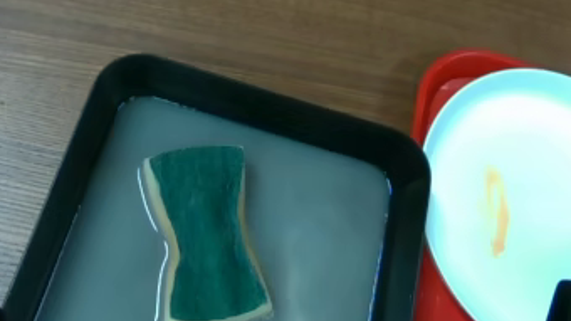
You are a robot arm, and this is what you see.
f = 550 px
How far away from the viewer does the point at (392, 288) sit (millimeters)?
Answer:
301
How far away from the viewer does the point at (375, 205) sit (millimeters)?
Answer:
329
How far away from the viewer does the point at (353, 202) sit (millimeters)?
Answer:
327
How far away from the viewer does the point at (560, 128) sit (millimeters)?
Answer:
367
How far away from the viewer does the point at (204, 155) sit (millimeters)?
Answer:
291
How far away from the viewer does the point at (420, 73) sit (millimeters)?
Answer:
370
